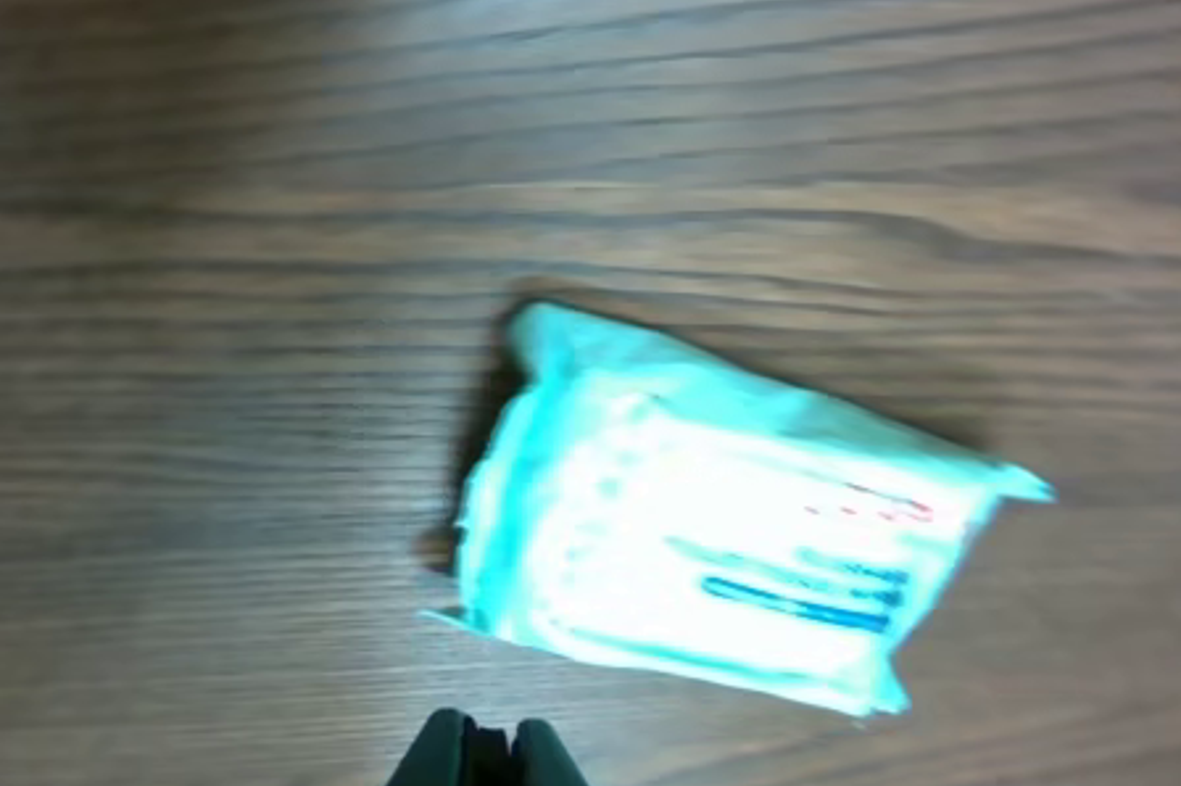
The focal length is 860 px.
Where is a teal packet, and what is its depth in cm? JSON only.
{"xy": [720, 526], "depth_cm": 17.6}
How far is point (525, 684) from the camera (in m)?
0.230
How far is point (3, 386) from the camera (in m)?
0.167
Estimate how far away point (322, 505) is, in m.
0.191
